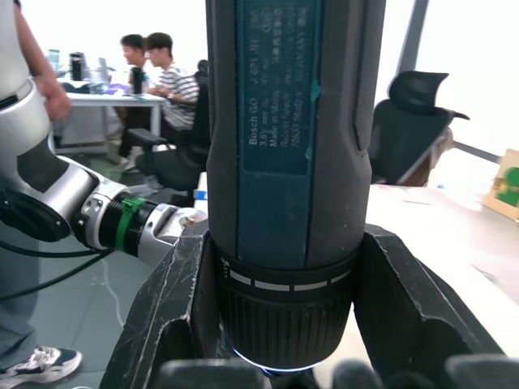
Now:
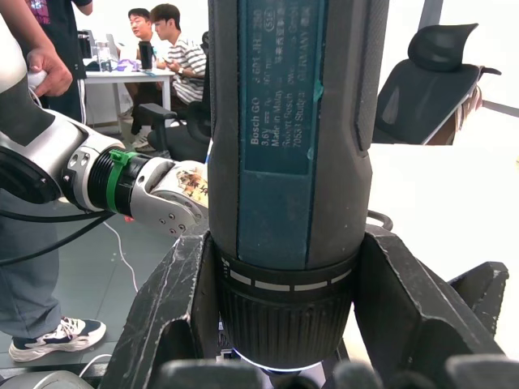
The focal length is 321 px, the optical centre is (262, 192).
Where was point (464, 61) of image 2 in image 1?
[436, 105]
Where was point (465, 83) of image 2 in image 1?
[438, 125]
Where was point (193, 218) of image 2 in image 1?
hidden
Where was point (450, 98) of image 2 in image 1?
[425, 138]
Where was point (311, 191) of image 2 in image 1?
on the gripper
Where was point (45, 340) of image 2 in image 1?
[16, 371]
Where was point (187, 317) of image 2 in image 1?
on the gripper
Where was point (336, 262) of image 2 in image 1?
on the gripper
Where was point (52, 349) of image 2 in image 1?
[23, 380]
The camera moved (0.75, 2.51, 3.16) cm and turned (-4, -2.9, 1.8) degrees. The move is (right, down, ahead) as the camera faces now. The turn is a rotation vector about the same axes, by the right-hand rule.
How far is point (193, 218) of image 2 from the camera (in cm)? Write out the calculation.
Match in image 1: hidden, so can't triangulate
Depth: about 24.0 cm
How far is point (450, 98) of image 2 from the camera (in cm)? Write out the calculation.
Match in image 1: (425, 138)
Lens distortion: small
Corrected for the turn = (425, 138) rotated by (4, 2.9, -1.8) degrees = (446, 107)
Shift in y = 107 - 98 = 9 px, too small to triangulate
Depth: about 105.1 cm
